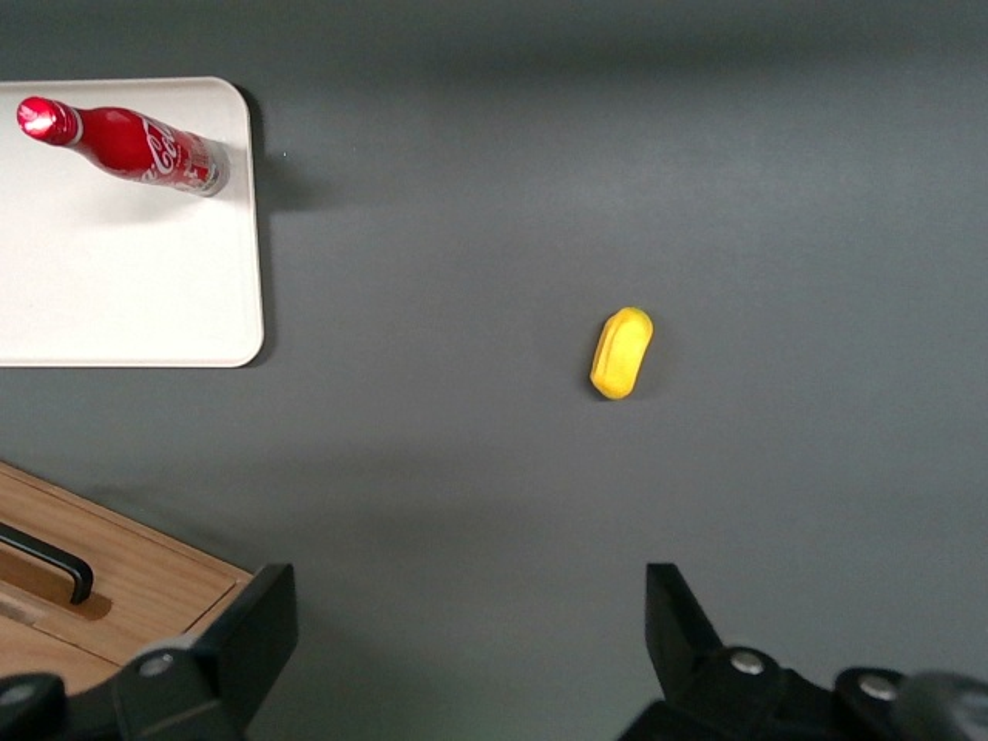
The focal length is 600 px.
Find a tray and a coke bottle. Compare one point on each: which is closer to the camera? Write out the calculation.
Tray: pixel (125, 278), depth ~ 57.8 cm
Coke bottle: pixel (131, 142), depth ~ 43.9 cm
Depths: 43.9 < 57.8
Closer: coke bottle
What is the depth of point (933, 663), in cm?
60.6
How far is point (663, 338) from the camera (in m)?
0.567
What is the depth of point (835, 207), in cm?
54.3
